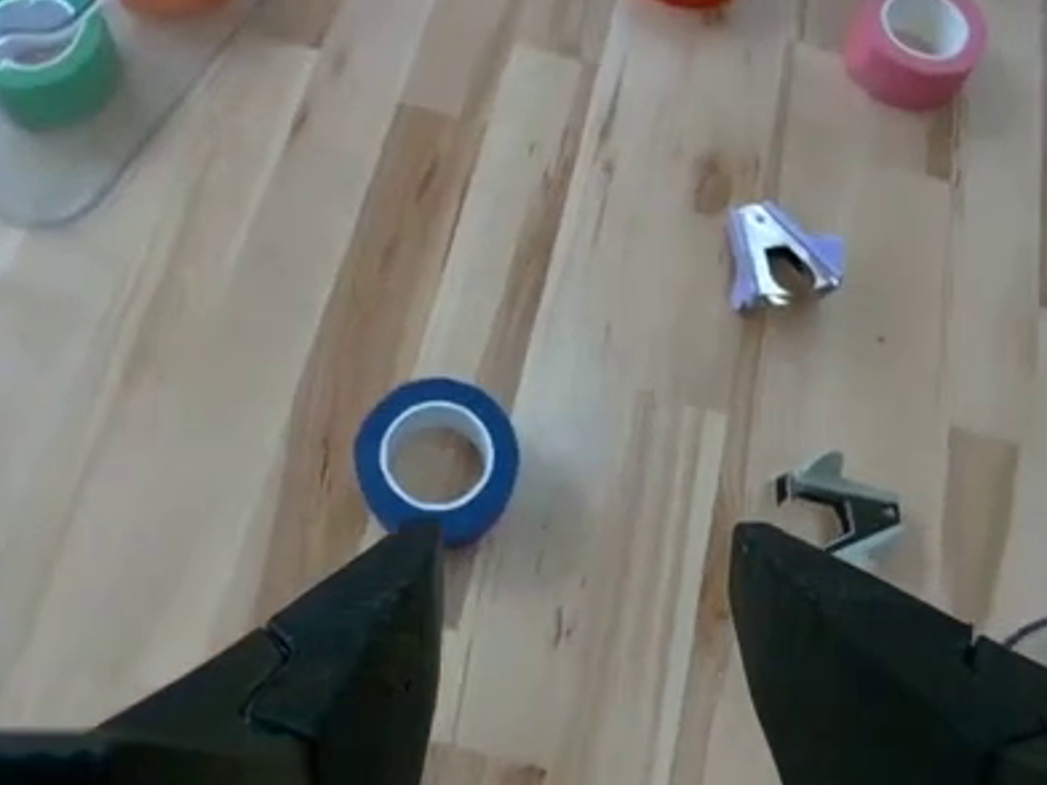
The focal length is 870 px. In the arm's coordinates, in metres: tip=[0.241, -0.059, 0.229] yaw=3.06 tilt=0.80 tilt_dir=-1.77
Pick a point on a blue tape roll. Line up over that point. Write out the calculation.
Blue tape roll: pixel (439, 457)
Going straight down, the gripper lands at: (468, 742)
Error right in the image: about -0.015 m
Error up in the image: about 0.106 m
Image right, in the arm's axes = (cos(yaw), sin(yaw)) = (cos(3.06), sin(3.06)) = (-0.997, 0.082)
Image up, in the arm's axes = (-sin(yaw), cos(yaw)) = (-0.082, -0.997)
Move = error right * image right + error up * image up = -0.015 * (-0.997, 0.082) + 0.106 * (-0.082, -0.997) = (0.006, -0.107) m
Target = tip + move = (0.241, -0.059) + (0.006, -0.107) = (0.247, -0.166) m
Length of the move = sqrt(0.006^2 + (-0.107)^2) = 0.107 m
Lined up before moving (within 0.02 m)? 0.107 >= 0.02, so no
